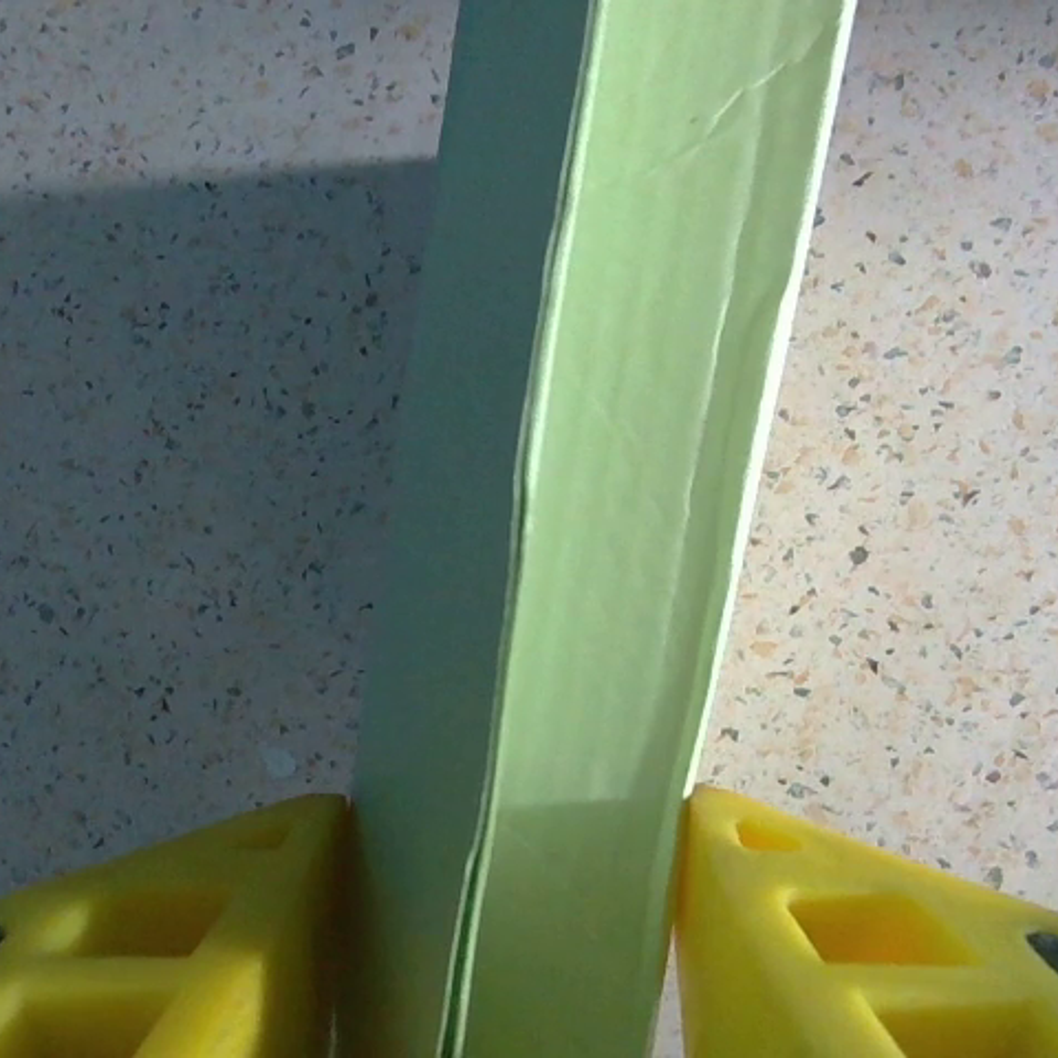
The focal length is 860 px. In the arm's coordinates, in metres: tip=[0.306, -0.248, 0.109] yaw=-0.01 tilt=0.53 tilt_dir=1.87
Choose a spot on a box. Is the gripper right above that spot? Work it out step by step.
Box: pixel (611, 441)
Where the gripper would land: (507, 842)
Gap right in the image ≈ 0.012 m
Gap up in the image ≈ 0.042 m
Image right, in the arm's axes = (cos(yaw), sin(yaw)) = (cos(-0.01), sin(-0.01)) = (1.000, -0.010)
Image up, in the arm's axes = (-sin(yaw), cos(yaw)) = (0.010, 1.000)
Move = gap right × image right + gap up × image up = 0.012 × (1.000, -0.010) + 0.042 × (0.010, 1.000) = (0.012, 0.042) m
New position = tip + move = (0.306, -0.248) + (0.012, 0.042) = (0.318, -0.206) m
Length of the move = √(0.012² + 0.042²) = 0.044 m
Lined up (within 0.02 m)? 0.044 ≥ 0.02, so no
